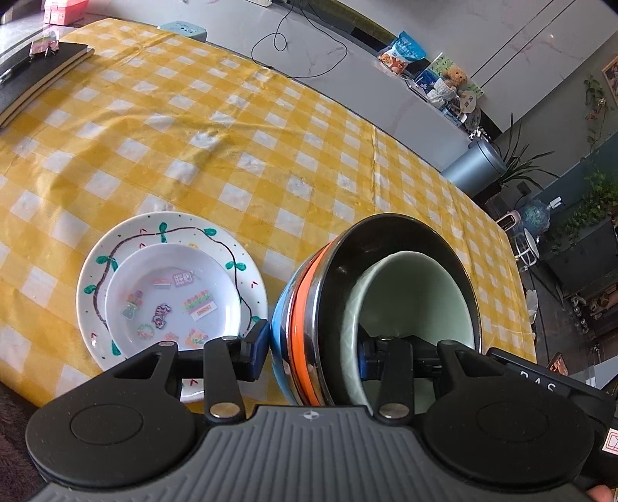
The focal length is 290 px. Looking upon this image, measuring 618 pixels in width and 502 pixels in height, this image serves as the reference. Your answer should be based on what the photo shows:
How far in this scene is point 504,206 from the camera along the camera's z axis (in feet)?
6.92

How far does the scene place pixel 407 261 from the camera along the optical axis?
0.510 ft

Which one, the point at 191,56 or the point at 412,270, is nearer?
the point at 412,270

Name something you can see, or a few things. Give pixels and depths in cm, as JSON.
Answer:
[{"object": "stacked plates", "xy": [170, 297], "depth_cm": 19.5}, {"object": "yellow checked tablecloth", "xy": [232, 154], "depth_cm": 31.7}, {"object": "pale green bowl", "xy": [416, 300], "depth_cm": 17.2}]

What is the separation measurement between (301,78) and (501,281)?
4.591 ft

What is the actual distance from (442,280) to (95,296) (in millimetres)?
235

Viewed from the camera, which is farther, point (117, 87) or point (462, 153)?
point (462, 153)

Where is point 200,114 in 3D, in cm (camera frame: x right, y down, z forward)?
(-14.2, -18.5, 32.2)

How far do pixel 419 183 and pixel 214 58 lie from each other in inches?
17.83

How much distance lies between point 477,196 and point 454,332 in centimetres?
205.9

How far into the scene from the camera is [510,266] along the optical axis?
0.62 m

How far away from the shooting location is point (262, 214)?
0.30 metres

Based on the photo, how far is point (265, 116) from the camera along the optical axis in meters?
0.38

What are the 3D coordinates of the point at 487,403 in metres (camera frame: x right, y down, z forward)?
(0.044, 0.036, 0.055)

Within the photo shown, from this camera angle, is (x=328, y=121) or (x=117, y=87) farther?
(x=328, y=121)

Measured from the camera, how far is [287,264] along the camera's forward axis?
0.28 meters

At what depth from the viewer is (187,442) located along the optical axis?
0.05 metres

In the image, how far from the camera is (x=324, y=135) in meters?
0.43
